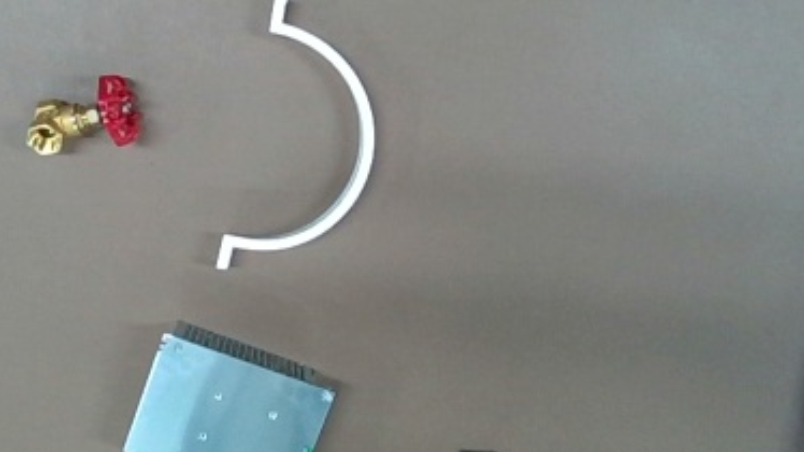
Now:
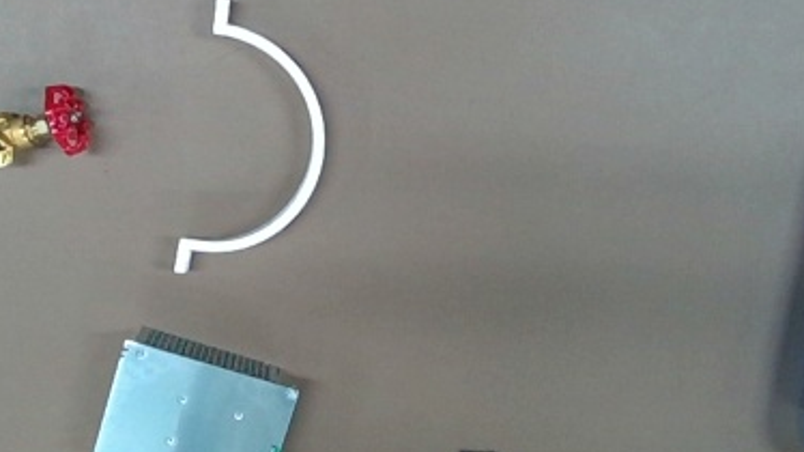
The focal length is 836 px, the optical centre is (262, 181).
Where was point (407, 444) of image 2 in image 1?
[437, 451]
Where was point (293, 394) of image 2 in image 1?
[328, 396]
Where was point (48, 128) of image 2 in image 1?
[99, 117]
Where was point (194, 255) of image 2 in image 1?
[236, 252]
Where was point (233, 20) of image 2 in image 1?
[288, 19]
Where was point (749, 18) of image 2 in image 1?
[802, 44]
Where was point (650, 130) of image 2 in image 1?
[697, 151]
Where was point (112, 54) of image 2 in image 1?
[166, 47]
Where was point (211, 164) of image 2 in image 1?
[258, 162]
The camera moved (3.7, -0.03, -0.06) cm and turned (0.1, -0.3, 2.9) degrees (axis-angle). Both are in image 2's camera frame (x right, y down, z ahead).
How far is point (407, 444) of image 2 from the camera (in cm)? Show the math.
In image 1: (437, 451)
Lens distortion: small
Without the rotation = (437, 451) rotated by (-0.1, 0.3, -2.9) degrees = (455, 444)
Shift in x = 455 − 407 = 48 px
Pixels from centre = 455 − 262 = 193 px
Depth = (focal length × move right − pixels from centre × move ahead) / shift = (836 × 3.7 − 193 × (-0.06)) / 48 = (3093.2 − (-11.58)) / 48 = 3104.78 / 48 = 64.7 cm
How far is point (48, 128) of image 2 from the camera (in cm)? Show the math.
In image 1: (99, 117)
Lens distortion: small
Without the rotation = (99, 117) rotated by (-0.1, 0.3, -2.9) degrees = (101, 127)
Shift in x = 101 − 48 = 53 px
Pixels from centre = 101 − 262 = -161 px
Depth = (focal length × move right − pixels from centre × move ahead) / shift = (836 × 3.7 − (-161) × (-0.06)) / 53 = (3093.2 − 9.66) / 53 = 3083.54 / 53 = 58.2 cm
